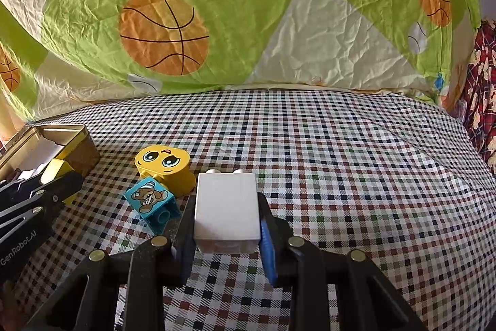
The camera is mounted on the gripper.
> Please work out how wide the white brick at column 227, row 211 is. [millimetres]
31 millimetres
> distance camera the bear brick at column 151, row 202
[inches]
6.1 inches
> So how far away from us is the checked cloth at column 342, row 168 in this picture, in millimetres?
201 millimetres
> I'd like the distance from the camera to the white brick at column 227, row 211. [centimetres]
9.8 centimetres
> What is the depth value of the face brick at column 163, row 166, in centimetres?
18.8 centimetres
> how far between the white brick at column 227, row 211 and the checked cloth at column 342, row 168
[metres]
0.162 metres
